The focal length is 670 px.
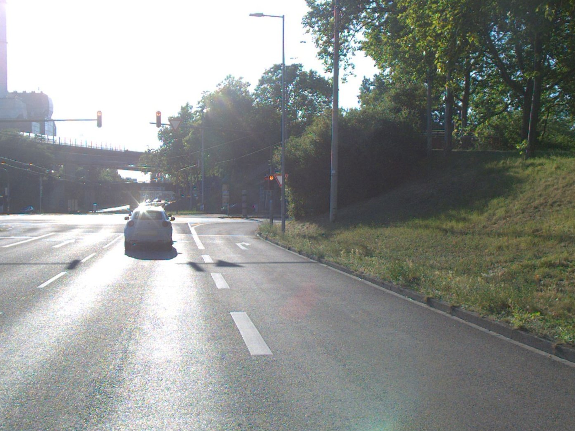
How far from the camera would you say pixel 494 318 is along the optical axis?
9514mm

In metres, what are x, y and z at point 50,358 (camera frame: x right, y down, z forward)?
(-2.39, 1.38, 6.65)

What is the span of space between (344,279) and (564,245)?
16.8 ft

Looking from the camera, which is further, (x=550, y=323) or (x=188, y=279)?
(x=188, y=279)

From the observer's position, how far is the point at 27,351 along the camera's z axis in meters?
6.93

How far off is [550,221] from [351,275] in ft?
21.1

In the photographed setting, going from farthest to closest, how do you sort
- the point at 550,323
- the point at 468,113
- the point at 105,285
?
the point at 468,113 > the point at 105,285 > the point at 550,323

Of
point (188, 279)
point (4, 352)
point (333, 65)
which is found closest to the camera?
point (4, 352)

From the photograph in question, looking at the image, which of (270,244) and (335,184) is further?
(335,184)

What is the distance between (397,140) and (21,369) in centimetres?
3388

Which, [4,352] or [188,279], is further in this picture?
[188,279]

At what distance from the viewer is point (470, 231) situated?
2081cm

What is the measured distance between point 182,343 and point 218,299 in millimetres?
3805

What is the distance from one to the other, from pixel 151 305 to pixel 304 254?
41.0 feet

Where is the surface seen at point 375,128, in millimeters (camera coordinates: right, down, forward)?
(4966, -4678, 38130)

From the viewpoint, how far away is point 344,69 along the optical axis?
4141 cm

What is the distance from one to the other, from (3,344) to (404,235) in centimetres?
1742

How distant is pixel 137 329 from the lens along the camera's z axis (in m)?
8.49

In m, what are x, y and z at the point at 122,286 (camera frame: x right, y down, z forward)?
(-3.23, 1.32, 12.96)

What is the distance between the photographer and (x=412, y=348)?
7784 millimetres

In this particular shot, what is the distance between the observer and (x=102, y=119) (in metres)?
36.4

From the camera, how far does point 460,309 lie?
10.6 metres

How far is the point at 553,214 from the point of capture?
776 inches
